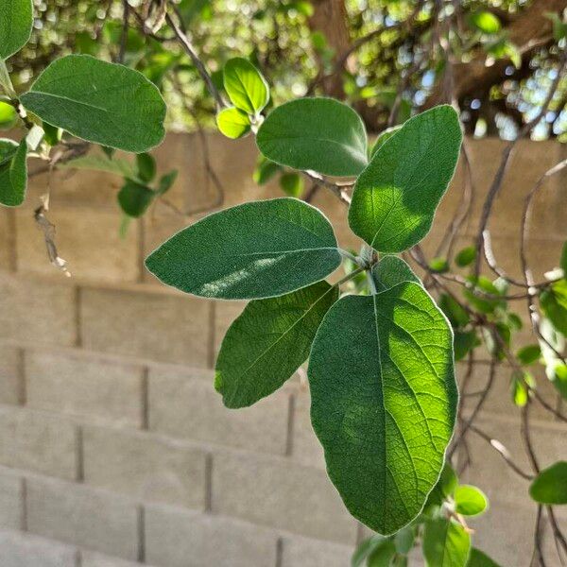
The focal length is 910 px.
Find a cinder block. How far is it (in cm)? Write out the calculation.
Pixel: (281, 495)
Edges: (213, 471), (354, 524)
Size in the image = √((354 − 213)² + (524 − 471)²) = 151 px
True size ≈ 38.0 cm
Distance = focal length × true size / size in the image = 910 × 38.0 / 151 = 229.0 cm
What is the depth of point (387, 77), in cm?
245.7
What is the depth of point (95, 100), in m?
1.168
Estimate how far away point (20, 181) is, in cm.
118.7
